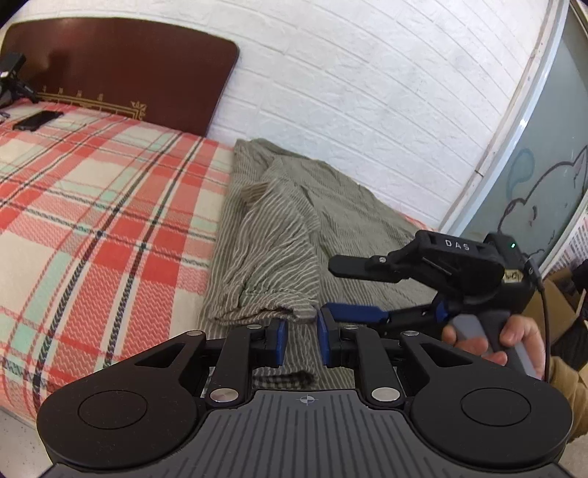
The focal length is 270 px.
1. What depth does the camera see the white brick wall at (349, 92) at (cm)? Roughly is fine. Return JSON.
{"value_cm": 60}
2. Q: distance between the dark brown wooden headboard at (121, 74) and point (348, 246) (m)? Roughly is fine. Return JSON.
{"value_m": 0.65}
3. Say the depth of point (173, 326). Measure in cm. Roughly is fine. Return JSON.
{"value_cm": 19}
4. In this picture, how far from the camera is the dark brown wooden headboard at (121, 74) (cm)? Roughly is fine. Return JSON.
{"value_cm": 45}
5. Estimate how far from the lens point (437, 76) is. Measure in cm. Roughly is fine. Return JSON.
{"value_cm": 59}
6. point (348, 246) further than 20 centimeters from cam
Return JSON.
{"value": true}
